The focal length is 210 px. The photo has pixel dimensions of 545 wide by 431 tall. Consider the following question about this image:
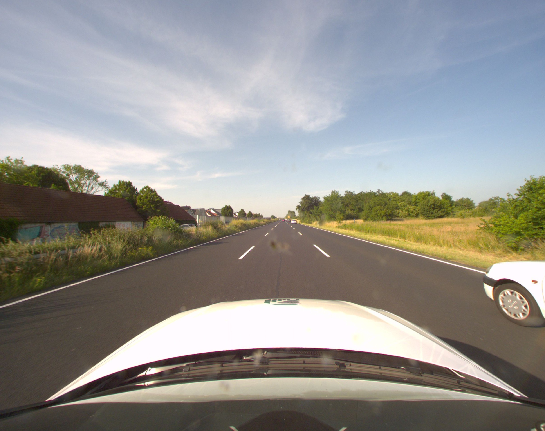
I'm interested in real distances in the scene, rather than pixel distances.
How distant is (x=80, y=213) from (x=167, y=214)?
14.2m

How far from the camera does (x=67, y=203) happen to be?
27487 mm

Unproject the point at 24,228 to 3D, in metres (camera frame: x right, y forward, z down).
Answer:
(-24.13, 21.62, 1.29)

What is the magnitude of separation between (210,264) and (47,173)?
70.8m

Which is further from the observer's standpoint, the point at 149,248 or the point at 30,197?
the point at 30,197

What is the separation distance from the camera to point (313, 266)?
6.77m

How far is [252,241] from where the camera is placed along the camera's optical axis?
587 inches

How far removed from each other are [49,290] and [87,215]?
100 ft

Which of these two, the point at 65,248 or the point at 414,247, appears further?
the point at 414,247

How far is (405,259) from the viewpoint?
7686 mm

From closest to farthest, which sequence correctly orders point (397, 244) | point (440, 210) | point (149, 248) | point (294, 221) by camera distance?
1. point (149, 248)
2. point (397, 244)
3. point (440, 210)
4. point (294, 221)

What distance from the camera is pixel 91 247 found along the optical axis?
24.9 feet

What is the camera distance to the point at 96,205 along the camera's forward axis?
3166cm

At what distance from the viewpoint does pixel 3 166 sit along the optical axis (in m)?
41.9

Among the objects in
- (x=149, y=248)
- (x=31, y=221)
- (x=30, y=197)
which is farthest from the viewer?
(x=30, y=197)

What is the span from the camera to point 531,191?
36.3ft

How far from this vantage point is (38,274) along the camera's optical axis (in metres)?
5.67

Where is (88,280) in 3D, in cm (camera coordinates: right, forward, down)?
(-484, 577, 171)

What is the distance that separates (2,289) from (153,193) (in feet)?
128

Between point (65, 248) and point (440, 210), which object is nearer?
point (65, 248)

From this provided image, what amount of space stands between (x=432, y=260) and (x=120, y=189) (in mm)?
47591

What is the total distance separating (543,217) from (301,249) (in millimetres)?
11564

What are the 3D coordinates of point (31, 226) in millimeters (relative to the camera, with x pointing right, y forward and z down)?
(-24162, 22221, 1109)
